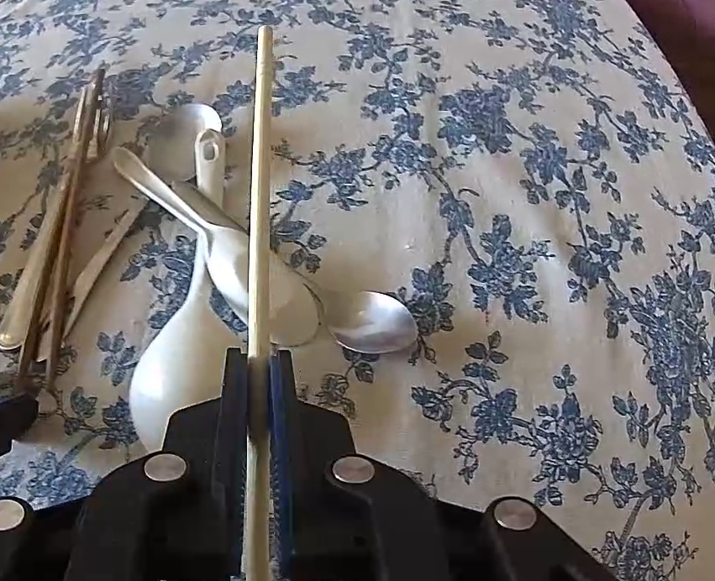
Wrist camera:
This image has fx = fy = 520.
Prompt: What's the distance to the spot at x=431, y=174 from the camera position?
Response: 271 mm

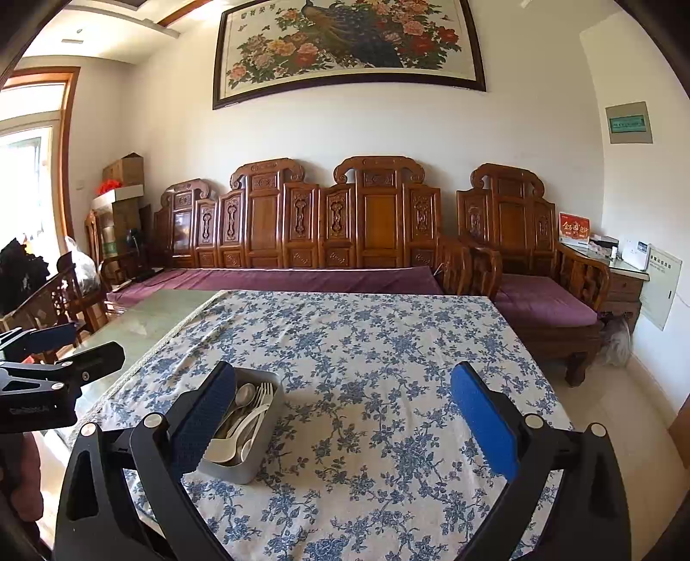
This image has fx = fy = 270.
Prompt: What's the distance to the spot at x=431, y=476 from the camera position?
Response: 295 mm

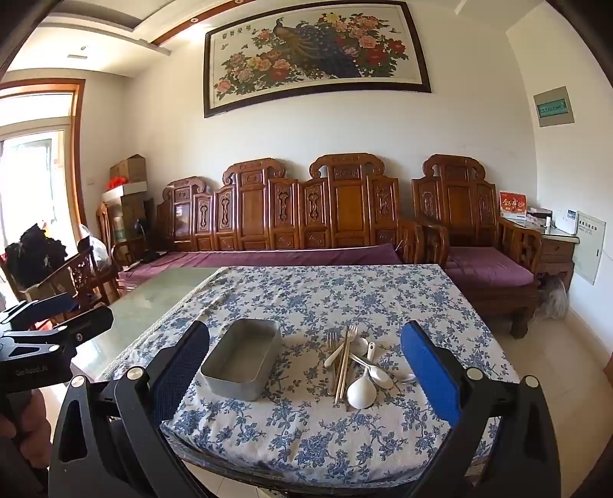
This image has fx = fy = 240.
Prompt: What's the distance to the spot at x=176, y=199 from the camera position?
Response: 1876 mm

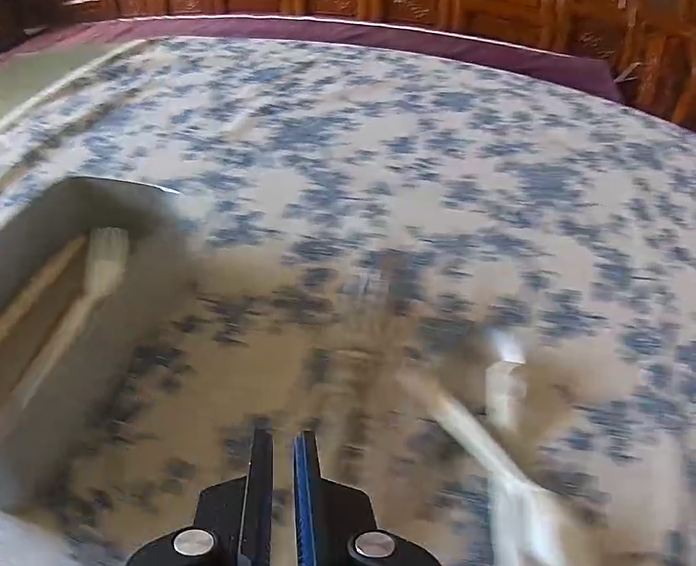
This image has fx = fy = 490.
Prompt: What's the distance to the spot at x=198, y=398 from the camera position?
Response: 246 mm

